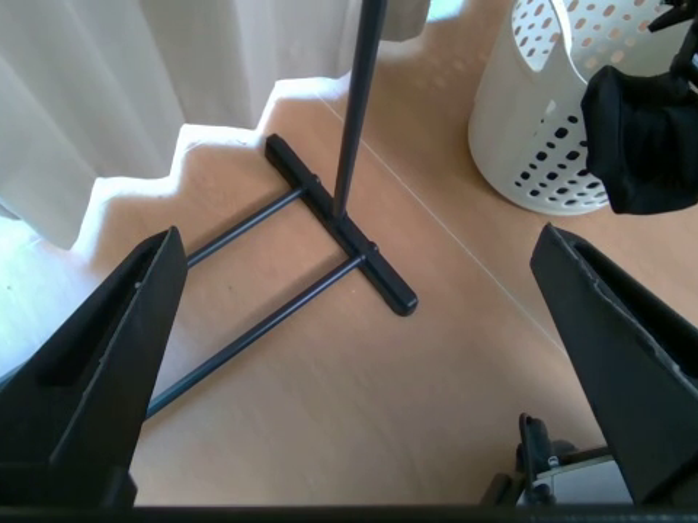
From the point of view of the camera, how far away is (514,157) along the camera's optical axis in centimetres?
78.9

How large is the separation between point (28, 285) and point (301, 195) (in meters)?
0.48

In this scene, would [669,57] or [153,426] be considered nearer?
[153,426]

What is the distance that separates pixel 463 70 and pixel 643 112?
0.51 meters

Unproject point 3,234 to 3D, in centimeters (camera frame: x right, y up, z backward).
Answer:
(-59.7, 4.7, -78.7)

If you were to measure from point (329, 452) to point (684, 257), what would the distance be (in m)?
0.74

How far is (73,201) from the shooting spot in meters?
0.73

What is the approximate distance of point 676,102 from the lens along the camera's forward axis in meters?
0.60

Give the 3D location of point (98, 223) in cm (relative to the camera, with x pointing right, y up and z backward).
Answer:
(-44.2, 6.8, -81.3)

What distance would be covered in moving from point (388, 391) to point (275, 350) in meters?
0.19

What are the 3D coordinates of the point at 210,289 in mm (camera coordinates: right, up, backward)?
(-236, -48, -791)

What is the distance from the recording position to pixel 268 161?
894 millimetres

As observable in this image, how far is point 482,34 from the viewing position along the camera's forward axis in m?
1.07

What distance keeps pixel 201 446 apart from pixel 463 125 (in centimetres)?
76.1

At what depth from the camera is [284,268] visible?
2.684ft

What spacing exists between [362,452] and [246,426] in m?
0.18

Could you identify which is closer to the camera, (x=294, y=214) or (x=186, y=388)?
(x=186, y=388)

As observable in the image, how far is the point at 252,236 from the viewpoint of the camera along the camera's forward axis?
0.83 metres

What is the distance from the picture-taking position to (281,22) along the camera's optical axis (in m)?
0.80

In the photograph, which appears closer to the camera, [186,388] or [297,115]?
[186,388]

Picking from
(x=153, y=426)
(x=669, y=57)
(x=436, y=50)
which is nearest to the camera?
(x=153, y=426)

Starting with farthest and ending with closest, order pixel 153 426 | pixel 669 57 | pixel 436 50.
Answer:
pixel 436 50 > pixel 669 57 > pixel 153 426

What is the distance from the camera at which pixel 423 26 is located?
985 millimetres
